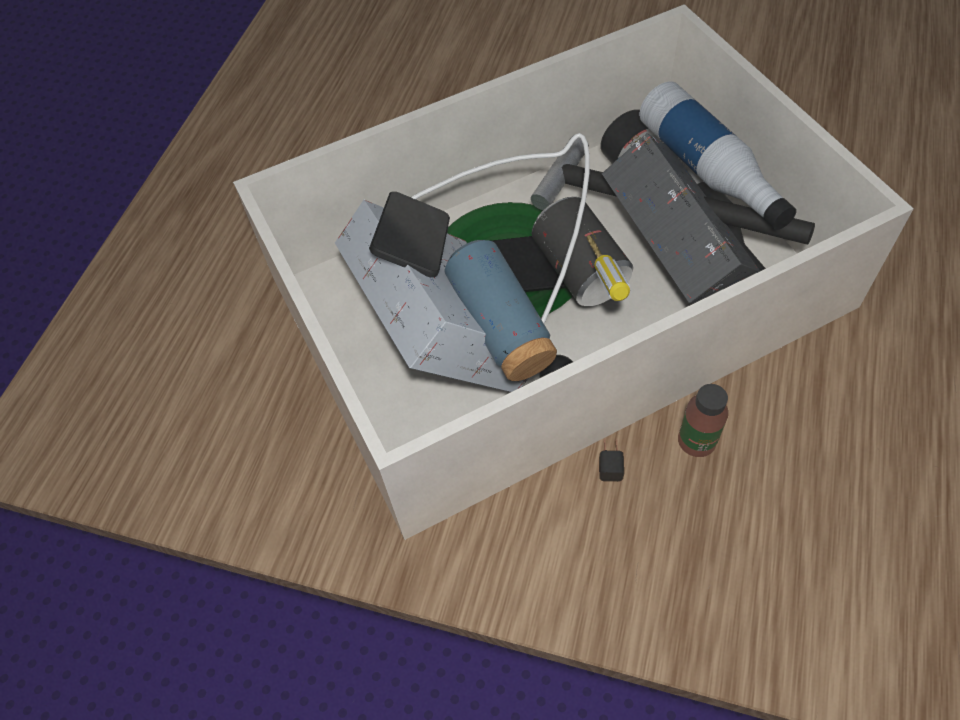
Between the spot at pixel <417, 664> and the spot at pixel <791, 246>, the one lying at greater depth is the spot at pixel <417, 664>.
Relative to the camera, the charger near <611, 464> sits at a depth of 88.2 centimeters.
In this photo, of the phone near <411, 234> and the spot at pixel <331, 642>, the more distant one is the spot at pixel <331, 642>.
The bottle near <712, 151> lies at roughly 94.4 centimeters from the camera.
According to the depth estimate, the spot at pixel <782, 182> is 101.5 centimeters from the camera.
